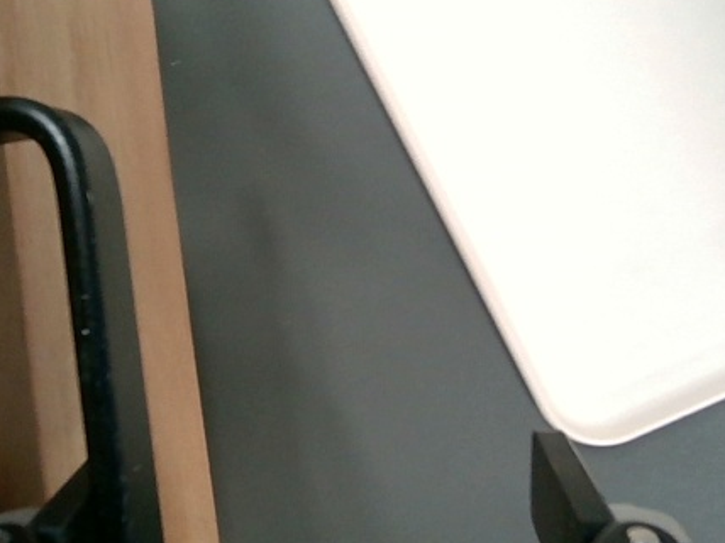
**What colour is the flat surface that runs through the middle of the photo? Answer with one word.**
Grey

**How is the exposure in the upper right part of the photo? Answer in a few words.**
Very bright, nearly washed out

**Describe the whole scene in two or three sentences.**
A flat white object with a rounded corner and a raised-looking edge lies on a plain dark grey surface. Along the left is a strip of light brown, wood-like material with a curved black bar in front of it. Another dark part, probably a gripper finger, pokes in at the bottom right.

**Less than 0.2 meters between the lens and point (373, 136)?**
No.

